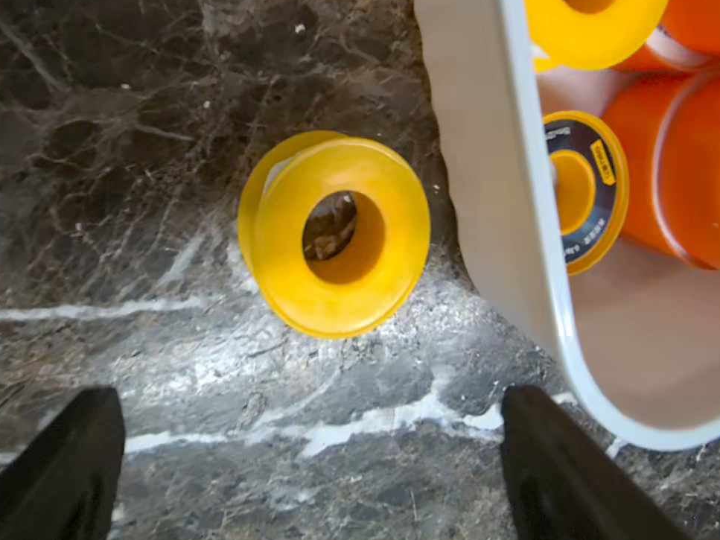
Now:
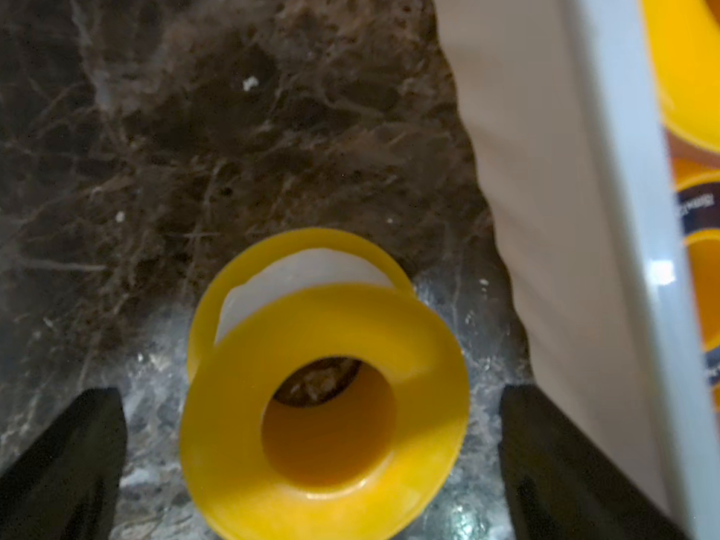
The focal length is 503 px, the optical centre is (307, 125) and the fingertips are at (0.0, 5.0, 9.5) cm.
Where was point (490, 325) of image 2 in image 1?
[438, 218]
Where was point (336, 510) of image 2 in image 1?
[348, 299]
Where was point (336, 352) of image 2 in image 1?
[353, 187]
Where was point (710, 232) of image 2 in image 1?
[568, 152]
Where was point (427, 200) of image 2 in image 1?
[403, 123]
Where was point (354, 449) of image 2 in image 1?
[356, 269]
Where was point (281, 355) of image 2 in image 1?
[321, 182]
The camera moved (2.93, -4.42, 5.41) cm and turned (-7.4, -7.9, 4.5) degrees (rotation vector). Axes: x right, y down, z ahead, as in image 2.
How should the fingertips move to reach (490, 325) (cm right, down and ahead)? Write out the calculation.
Match in image 1: (438, 218)
Lens distortion: small
Corrected for the turn = (438, 218) rotated by (7.4, 7.9, -4.5) degrees = (518, 141)
Disparity in y = 141 - 325 = -184 px
Pixels from centre = 141 - 125 = 16 px
Depth = (focal length · move down - pixels from centre · move ahead) / disparity = (503 · (-4.42) - 16 · 5.41) / (-184) = (-2223.26 - 86.56) / (-184) = -2309.82 / (-184) = 12.6 cm
Right of the camera ≈ 4.6 cm
Down from the camera ≈ 4.7 cm
From the fingertips = (right, down, depth) - fingertips = (4.6, 4.7, 12.6) - (0.0, 5.0, 9.5) = (4.6, -0.3, 3.1) cm
Between the fingers? no
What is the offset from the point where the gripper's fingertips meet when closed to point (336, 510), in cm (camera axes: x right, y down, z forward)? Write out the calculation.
Match in image 1: (348, 299)
Lens distortion: small
Corrected for the turn = (348, 299) rotated by (7.4, 7.9, -4.5) degrees = (427, 226)
Disparity in y = 226 - 510 = -284 px
Pixels from centre = 226 - 125 = 101 px
Depth = (focal length · move down - pixels from centre · move ahead) / disparity = (503 · (-4.42) - 101 · 5.41) / (-284) = (-2223.26 - 546.41) / (-284) = -2769.67 / (-284) = 9.8 cm
Right of the camera ≈ 0.6 cm
Down from the camera ≈ 7.0 cm
From the fingertips = (right, down, depth) - fingertips = (0.6, 7.0, 9.8) - (0.0, 5.0, 9.5) = (0.6, 2.0, 0.3) cm
Between the fingers? no
